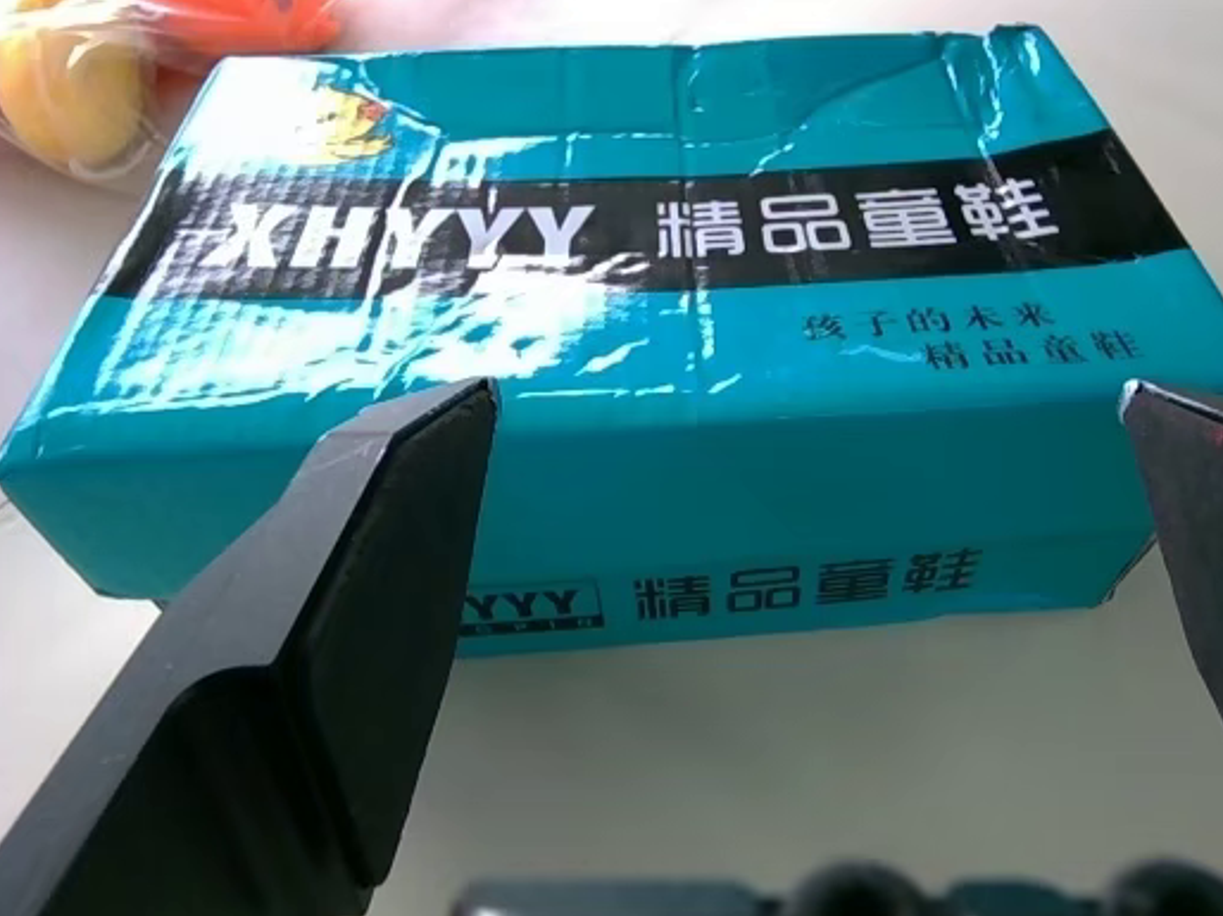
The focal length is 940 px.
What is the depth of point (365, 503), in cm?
7.0
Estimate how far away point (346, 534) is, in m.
0.067
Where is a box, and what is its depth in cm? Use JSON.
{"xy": [691, 339], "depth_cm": 16.3}
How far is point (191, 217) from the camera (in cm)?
18.5
